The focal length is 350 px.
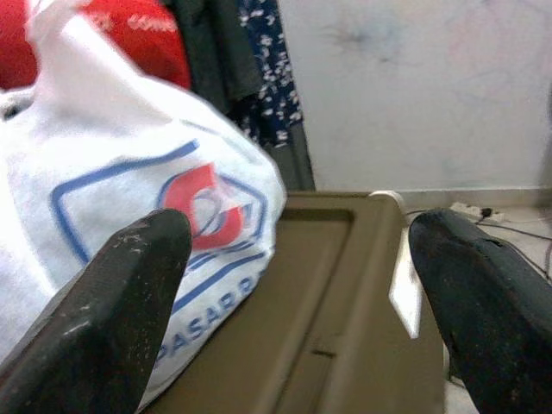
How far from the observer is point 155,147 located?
20.5cm

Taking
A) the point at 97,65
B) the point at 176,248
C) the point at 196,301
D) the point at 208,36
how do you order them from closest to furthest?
the point at 176,248, the point at 97,65, the point at 196,301, the point at 208,36

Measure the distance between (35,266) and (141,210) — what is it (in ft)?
0.195

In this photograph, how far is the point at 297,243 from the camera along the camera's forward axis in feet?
1.145

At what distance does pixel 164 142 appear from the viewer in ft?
0.681

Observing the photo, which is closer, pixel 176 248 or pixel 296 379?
pixel 176 248

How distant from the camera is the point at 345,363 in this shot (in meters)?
0.210

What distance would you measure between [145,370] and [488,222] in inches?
56.37

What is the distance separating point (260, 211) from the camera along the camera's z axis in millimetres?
296

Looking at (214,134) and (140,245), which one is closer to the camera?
(140,245)

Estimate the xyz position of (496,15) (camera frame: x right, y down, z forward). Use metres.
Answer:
(0.664, -0.583, 1.065)

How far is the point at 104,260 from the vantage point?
0.216ft

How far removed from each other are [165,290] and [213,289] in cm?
16.8

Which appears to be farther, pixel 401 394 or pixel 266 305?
pixel 266 305

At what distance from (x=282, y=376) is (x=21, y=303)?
15.3cm

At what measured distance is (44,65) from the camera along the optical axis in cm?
19.7

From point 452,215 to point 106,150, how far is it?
182 millimetres

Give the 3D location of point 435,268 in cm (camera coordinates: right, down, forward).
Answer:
(3.9, 1.5, 8.7)

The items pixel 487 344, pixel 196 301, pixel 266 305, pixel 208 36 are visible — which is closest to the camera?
pixel 487 344

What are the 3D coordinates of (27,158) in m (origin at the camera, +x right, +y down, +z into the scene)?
(-0.139, -0.027, 0.195)

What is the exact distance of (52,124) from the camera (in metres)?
0.207

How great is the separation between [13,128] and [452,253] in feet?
0.794

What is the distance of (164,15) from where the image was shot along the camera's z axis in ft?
1.179
